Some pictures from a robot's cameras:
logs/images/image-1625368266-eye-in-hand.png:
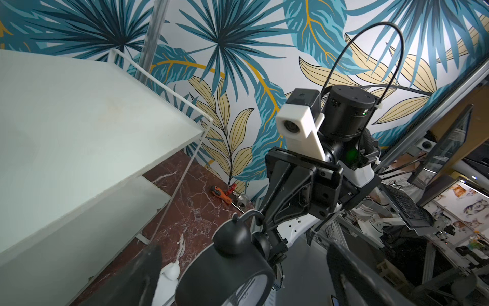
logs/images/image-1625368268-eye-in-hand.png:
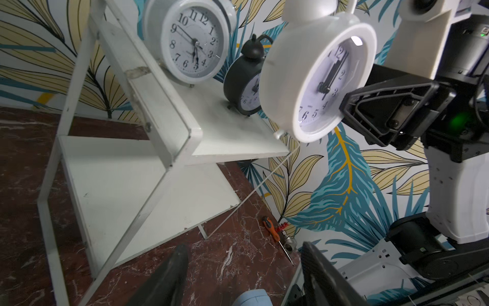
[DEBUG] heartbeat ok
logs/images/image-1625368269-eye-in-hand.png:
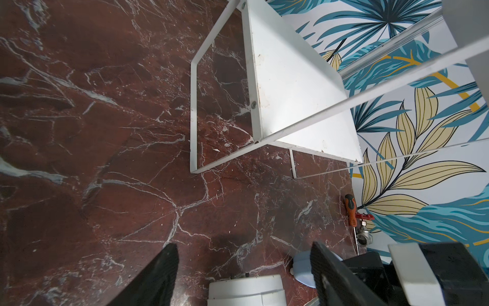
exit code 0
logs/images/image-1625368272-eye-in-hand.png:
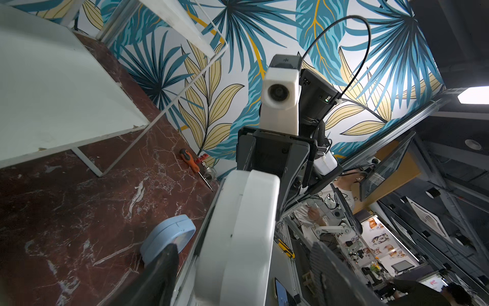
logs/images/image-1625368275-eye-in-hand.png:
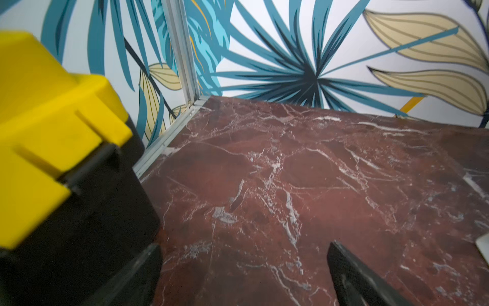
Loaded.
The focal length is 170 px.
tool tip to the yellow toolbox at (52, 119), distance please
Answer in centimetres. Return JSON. {"answer_cm": 10.9}
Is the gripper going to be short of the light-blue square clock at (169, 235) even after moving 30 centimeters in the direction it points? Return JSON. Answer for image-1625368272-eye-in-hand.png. {"answer": false}
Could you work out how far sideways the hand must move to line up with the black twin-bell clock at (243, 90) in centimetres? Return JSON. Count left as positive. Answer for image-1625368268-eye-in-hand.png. {"left_cm": 0.1}
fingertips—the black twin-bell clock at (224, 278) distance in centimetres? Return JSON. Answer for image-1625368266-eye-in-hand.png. {"answer_cm": 5.8}
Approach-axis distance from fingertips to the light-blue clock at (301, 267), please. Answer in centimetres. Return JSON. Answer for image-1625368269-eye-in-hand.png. {"answer_cm": 14.3}
